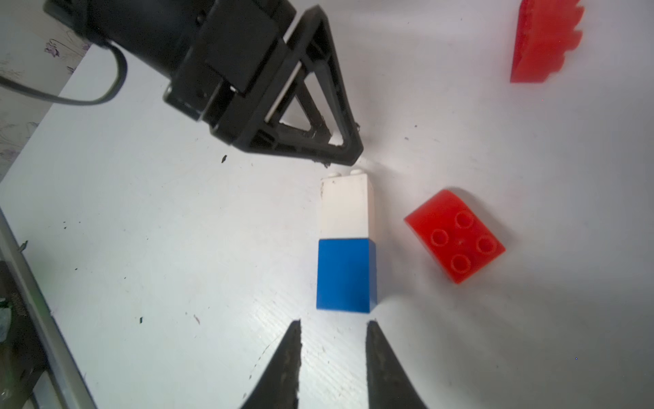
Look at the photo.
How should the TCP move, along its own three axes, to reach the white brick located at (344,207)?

0.4 in right, 0.8 in up, 2.7 in forward

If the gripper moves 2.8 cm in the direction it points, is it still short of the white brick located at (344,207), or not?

yep

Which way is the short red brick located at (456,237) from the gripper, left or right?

right

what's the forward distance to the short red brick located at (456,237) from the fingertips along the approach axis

about 1.9 in

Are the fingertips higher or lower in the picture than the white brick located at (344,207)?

lower

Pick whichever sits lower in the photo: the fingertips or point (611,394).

point (611,394)

